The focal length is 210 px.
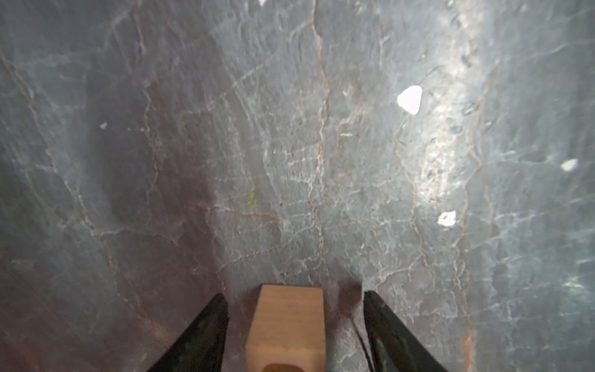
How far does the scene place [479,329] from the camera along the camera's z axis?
10.1 centimetres

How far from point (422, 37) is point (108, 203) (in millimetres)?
143

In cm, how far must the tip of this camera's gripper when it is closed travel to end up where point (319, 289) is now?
1.3

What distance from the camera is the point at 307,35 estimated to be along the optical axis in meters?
0.071

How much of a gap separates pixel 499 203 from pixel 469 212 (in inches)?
0.43

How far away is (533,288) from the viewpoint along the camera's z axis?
0.092 meters

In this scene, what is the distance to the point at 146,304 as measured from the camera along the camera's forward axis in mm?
115

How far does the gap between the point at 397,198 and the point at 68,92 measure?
0.455ft

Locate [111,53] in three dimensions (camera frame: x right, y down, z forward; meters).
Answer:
(-0.068, -0.046, 0.078)

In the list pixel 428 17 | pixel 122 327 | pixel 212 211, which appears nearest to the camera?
pixel 428 17

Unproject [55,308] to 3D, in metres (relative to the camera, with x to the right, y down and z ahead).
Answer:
(-0.140, 0.068, 0.121)

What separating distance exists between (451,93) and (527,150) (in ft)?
0.117

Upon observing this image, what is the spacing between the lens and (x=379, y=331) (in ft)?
0.254

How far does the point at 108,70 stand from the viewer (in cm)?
8.0

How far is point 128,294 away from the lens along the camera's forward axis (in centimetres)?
11.3

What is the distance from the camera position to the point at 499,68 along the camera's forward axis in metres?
0.069

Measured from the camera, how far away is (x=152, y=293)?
0.366ft

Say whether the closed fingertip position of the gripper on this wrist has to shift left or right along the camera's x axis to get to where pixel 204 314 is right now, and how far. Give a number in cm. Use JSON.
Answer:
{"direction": "left", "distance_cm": 3.5}

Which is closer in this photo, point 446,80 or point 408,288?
point 446,80

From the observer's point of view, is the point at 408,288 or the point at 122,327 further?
the point at 122,327

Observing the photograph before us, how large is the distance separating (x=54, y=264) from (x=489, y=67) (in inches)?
8.37

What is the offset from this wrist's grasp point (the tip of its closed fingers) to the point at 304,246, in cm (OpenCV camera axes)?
(0.4, -2.4, 0.0)

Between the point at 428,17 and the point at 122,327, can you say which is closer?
the point at 428,17

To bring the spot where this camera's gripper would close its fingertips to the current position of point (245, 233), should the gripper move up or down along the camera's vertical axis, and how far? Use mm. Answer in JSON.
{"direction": "up", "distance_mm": 29}

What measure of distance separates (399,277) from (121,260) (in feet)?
0.452

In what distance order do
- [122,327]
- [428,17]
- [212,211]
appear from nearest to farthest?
[428,17] → [212,211] → [122,327]

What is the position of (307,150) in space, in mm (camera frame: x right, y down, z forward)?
(5, -13, 83)
